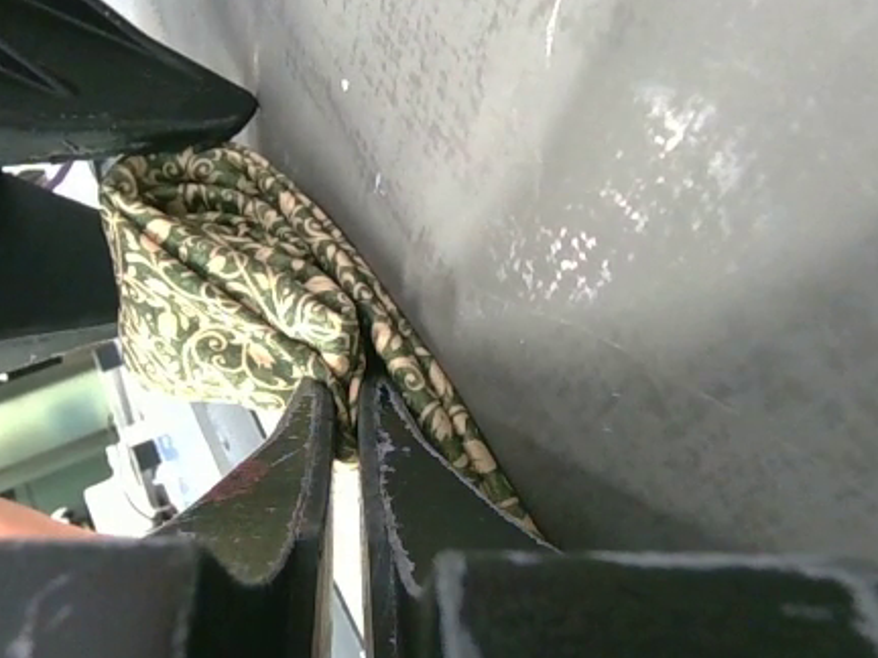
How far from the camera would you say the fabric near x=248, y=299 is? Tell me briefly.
14.2 centimetres from the camera.
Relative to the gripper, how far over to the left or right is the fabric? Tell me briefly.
1.9 centimetres left or so.
